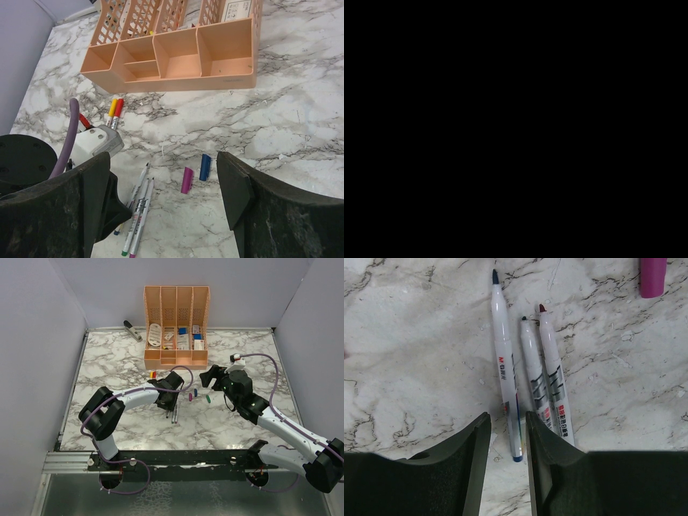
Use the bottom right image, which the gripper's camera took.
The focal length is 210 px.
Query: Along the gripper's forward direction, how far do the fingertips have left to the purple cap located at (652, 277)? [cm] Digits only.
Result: 3.4
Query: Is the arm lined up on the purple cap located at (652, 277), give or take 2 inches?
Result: nope
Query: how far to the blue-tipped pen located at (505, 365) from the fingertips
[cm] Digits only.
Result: 3.8
